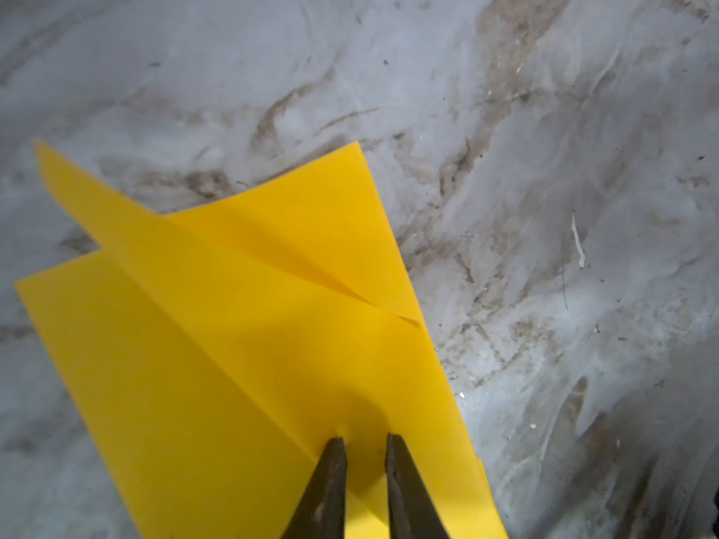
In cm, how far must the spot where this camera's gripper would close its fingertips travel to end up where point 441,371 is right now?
3.6

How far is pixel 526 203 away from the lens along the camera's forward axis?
0.346 ft

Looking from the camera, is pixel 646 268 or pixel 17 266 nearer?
pixel 17 266

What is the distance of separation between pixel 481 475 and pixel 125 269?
0.127 metres

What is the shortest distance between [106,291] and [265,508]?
0.073 m

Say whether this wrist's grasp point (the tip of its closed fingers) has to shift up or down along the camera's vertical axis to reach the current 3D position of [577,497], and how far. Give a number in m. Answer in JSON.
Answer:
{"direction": "down", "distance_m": 0.027}

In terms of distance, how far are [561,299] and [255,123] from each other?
0.116 m

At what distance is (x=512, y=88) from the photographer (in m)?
0.104

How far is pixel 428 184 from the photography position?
9.9 centimetres

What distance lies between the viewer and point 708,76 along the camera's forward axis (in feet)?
0.387

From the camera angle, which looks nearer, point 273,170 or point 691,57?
point 273,170

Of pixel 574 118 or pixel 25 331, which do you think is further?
pixel 574 118

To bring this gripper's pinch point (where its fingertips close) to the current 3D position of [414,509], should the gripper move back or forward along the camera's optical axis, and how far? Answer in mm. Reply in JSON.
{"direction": "back", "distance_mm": 29}

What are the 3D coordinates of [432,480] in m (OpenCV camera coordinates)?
(0.025, 0.066, 0.097)

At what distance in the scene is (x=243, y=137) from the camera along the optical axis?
8.9 centimetres

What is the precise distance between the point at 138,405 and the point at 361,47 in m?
0.116

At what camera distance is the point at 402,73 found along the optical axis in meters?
0.097

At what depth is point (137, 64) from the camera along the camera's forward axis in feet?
0.276

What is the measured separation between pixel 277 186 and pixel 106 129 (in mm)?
45

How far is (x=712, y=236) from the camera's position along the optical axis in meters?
0.120

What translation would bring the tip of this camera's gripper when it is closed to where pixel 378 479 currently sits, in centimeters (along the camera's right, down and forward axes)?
(0.5, 0.7, 0.2)

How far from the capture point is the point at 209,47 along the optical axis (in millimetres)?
87

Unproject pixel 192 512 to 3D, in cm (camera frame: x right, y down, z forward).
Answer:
(-4.8, 6.6, 8.5)

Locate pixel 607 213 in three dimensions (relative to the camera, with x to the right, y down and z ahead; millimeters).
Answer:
(92, -19, 111)

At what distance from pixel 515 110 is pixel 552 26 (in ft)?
0.100
